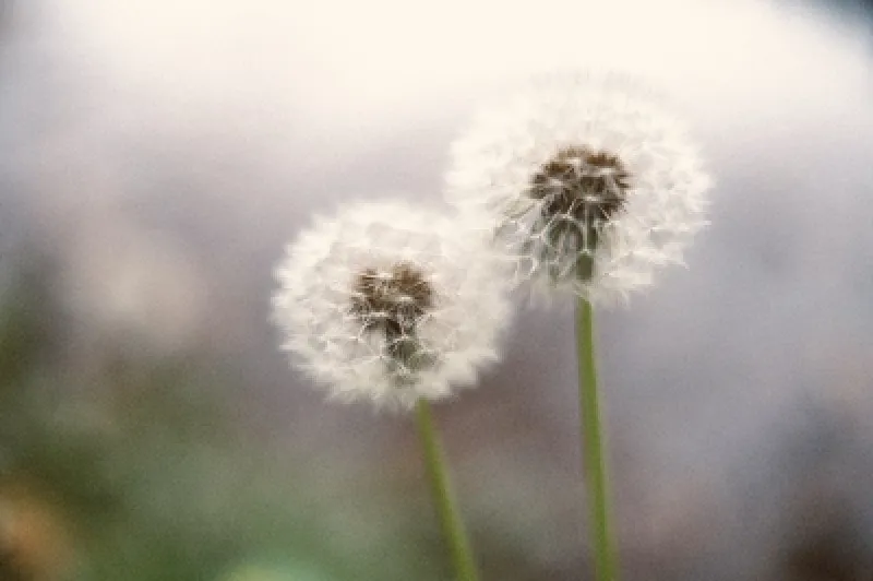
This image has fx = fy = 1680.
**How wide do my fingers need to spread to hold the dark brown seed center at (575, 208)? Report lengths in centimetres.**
It measures about 1.4 cm.

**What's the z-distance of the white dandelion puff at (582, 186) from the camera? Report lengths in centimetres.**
Roughly 27.2 cm.

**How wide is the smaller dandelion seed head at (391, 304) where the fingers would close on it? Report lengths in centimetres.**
Somewhere near 4.1 cm.

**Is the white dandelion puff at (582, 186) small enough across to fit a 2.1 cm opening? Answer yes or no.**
No

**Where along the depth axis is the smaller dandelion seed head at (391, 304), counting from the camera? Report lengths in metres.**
Approximately 0.283 m.

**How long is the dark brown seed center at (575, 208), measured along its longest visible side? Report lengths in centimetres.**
2.2 cm.

